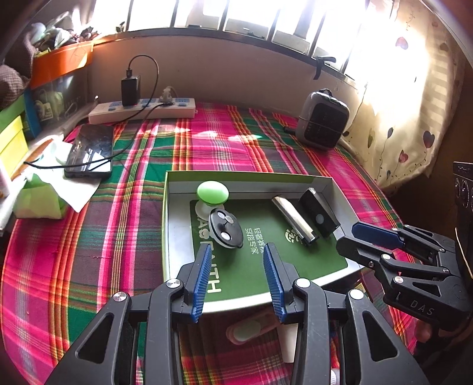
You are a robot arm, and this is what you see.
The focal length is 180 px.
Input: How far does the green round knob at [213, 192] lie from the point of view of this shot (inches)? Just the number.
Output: 7.4
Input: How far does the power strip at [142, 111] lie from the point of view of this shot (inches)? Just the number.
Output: 12.5
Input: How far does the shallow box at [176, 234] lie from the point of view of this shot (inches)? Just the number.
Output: 7.1
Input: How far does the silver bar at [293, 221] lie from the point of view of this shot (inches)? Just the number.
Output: 8.5
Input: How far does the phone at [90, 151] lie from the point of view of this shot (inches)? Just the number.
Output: 8.1
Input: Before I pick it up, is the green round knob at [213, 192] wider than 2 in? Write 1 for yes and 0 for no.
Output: 0
